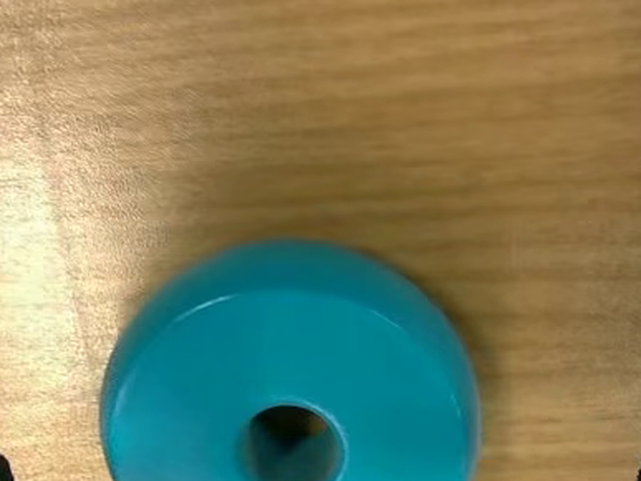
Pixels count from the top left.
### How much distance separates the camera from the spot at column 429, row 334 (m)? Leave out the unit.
0.100

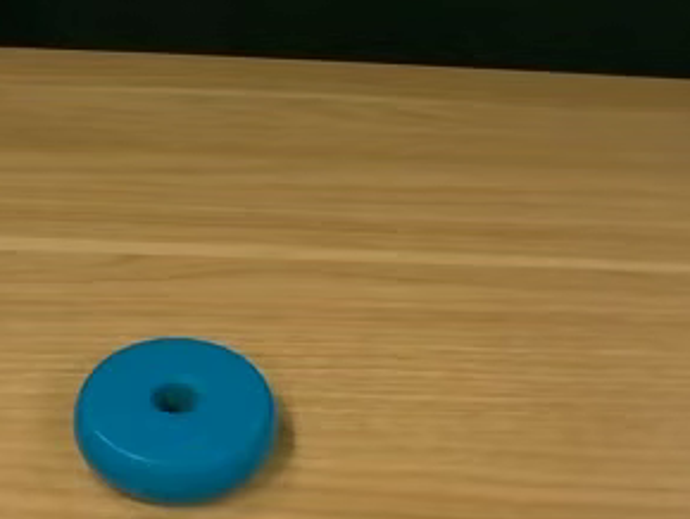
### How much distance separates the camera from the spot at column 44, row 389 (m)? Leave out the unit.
0.326

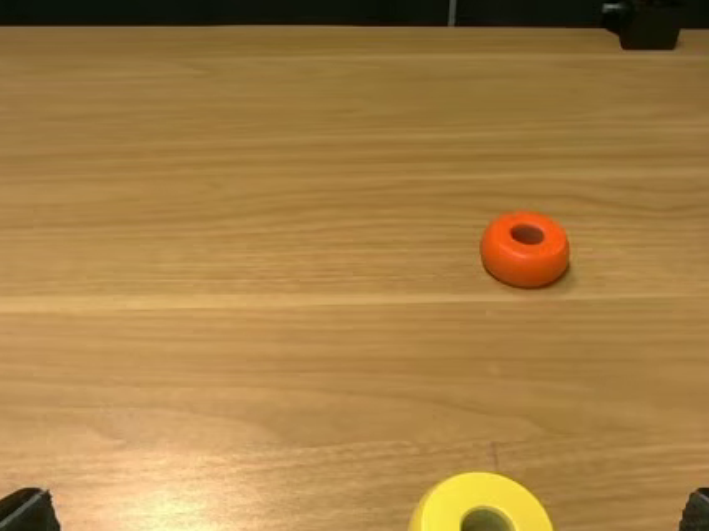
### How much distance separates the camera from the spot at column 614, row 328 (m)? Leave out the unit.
0.299

